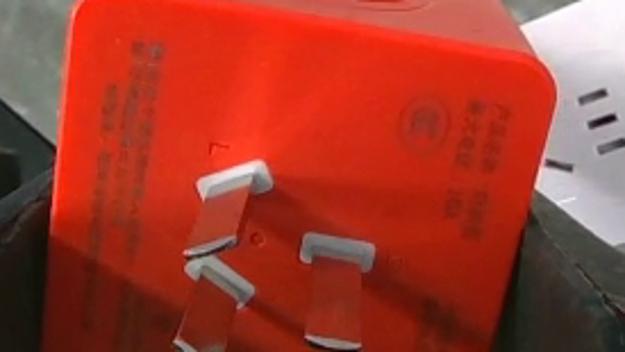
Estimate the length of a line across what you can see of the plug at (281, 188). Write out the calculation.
Real size ≈ 5.9 cm
Edges: (57, 148), (522, 231)
Size in the image = √((522 − 57)² + (231 − 148)²) = 472 px
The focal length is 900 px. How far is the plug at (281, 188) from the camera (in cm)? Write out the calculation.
Distance = focal length × real size / size in the image = 900 × 5.9 / 472 = 11.2 cm
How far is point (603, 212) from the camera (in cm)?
21.7
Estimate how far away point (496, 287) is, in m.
0.11
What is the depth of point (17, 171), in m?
0.23
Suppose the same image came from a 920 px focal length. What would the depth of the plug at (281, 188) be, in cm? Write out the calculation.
Distance = focal length × real size / size in the image = 920 × 5.9 / 472 = 11.5 cm
